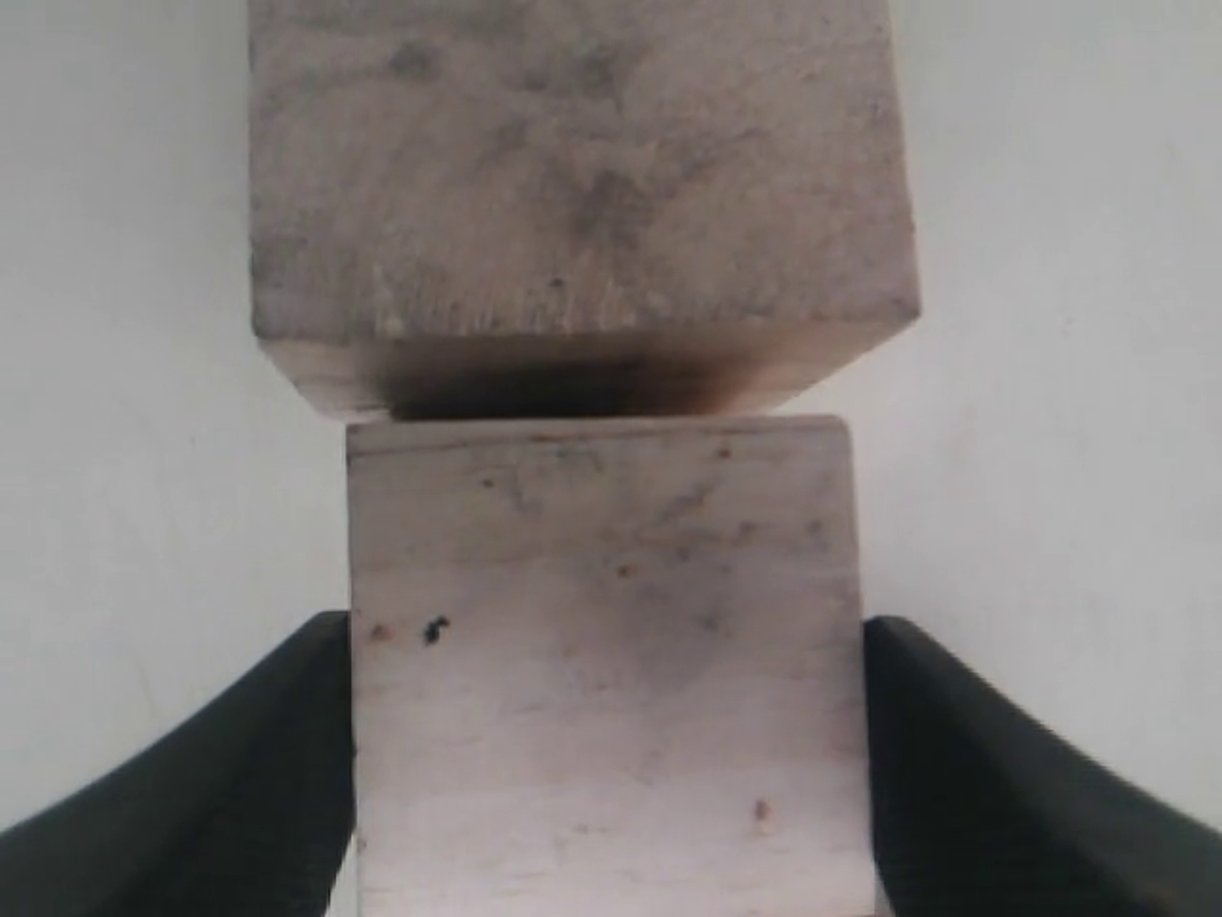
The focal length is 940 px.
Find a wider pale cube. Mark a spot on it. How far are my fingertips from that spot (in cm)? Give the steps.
Where the fingertips would meet: pixel (620, 686), depth ≈ 12.0 cm
Wider pale cube: pixel (608, 610), depth ≈ 9.4 cm
Ahead = object depth − fingertip depth = 9.4 − 12.0 = -2.6 cm
Right of the fingertips ≈ -0.2 cm
Down from the fingertips ≈ -1.5 cm
Distance = √(ahead² + right² + down²) = √((-2.6)² + (-0.2)² + (-1.5)²) = 3.0 cm
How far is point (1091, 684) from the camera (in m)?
0.188
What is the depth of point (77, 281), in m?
0.183
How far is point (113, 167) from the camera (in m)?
0.187
